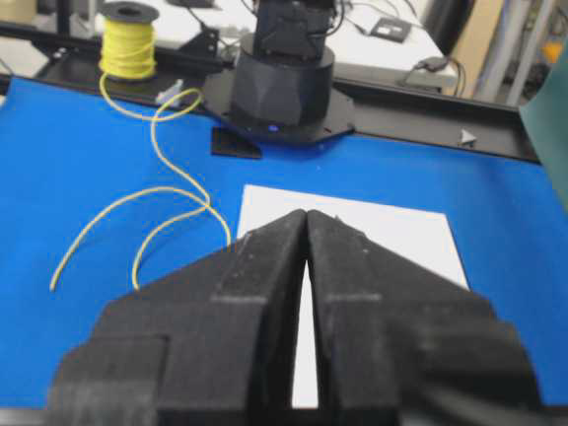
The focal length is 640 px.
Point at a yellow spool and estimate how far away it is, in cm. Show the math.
Location: (129, 38)
Edges: (126, 80), (130, 1)
Span in pixels = sqrt((130 - 126)**2 + (80 - 1)**2) = 79 px
True span ~ 10.8 cm
Depth = focal length * true span / span in pixels = 640 * 10.8 / 79 = 87.5 cm
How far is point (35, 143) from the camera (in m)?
0.713
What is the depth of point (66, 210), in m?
0.618
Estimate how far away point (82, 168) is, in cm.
68.6
